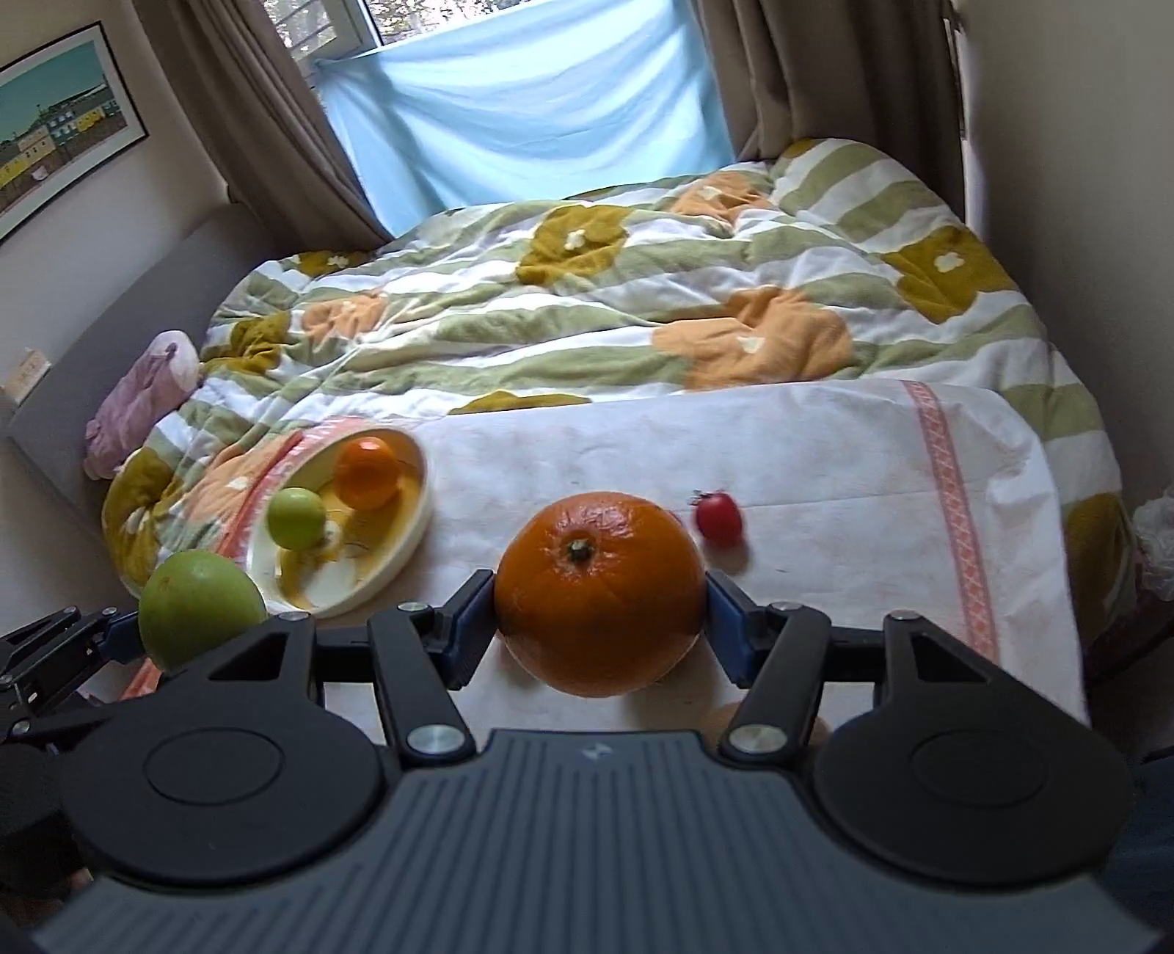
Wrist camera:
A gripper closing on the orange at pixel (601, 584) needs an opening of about 4.8cm.
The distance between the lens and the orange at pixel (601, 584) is 11.3cm.
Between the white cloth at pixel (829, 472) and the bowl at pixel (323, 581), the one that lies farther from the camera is the bowl.
